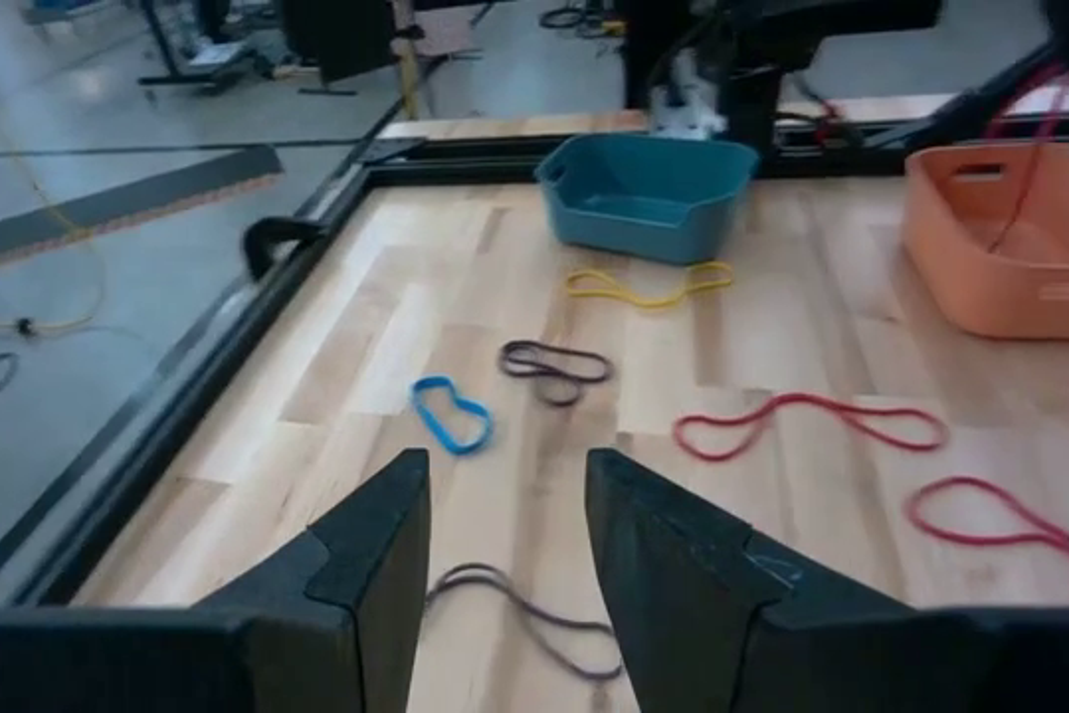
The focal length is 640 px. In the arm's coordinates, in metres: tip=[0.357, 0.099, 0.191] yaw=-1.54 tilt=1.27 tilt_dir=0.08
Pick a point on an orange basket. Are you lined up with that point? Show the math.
Orange basket: at (1002, 286)
Where the gripper would land if lowered vertically: below the image
Offset right in the image ≈ 0.282 m
Offset up in the image ≈ 0.236 m
Image right, in the arm's axes = (cos(yaw), sin(yaw)) = (cos(-1.54), sin(-1.54)) = (0.031, -1.000)
Image up, in the arm's axes = (-sin(yaw), cos(yaw)) = (1.000, 0.031)
Move = offset right * image right + offset up * image up = 0.282 * (0.031, -1.000) + 0.236 * (1.000, 0.031) = (0.245, -0.275) m
New position = tip + move = (0.357, 0.099) + (0.245, -0.275) = (0.602, -0.176) m
Distance to move = sqrt(0.245^2 + (-0.275)^2) = 0.368 m
Lined up (within 0.02 m)? 0.368 >= 0.02, so no
